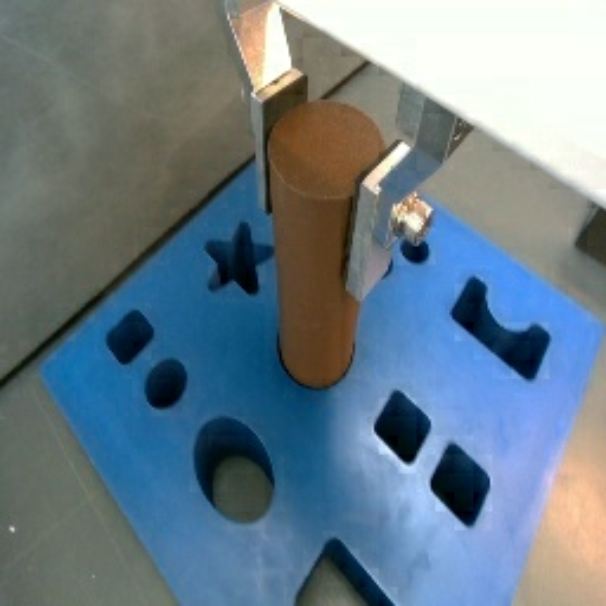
the surface at [169, 72] camera depth = 30 centimeters
the surface at [20, 136] camera depth = 25 centimeters
distance the surface at [488, 408] to the surface at [169, 72] = 29 centimeters
3D dist the surface at [424, 505] to the surface at [453, 22] = 15 centimeters
farther from camera (the surface at [453, 22] vs the surface at [424, 505]) = The surface at [424, 505]
the surface at [254, 105]–the surface at [20, 136] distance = 20 centimeters
further back: the surface at [254, 105] or the surface at [488, 408] = The surface at [488, 408]
viewer distance to the surface at [450, 467] = 20 centimeters
